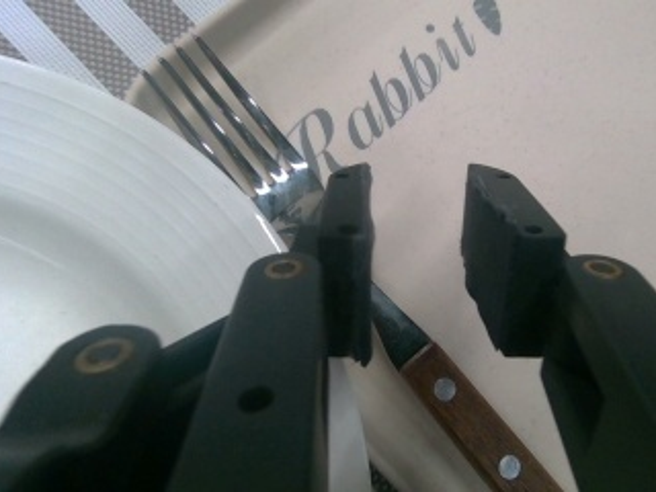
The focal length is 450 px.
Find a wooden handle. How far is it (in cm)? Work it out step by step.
Position in the image: (499, 456)
Edges: (459, 447), (496, 415)
Span in pixels = √((496 - 459)² + (447 - 415)²) = 49 px
True span ≈ 1.3 cm
Distance = focal length · true span / span in pixels = 450 · 1.3 / 49 = 11.9 cm
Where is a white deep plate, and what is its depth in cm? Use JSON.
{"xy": [109, 234], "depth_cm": 10.5}
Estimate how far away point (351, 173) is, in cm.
10.4
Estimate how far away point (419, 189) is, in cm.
13.9
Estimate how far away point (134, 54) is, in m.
0.141
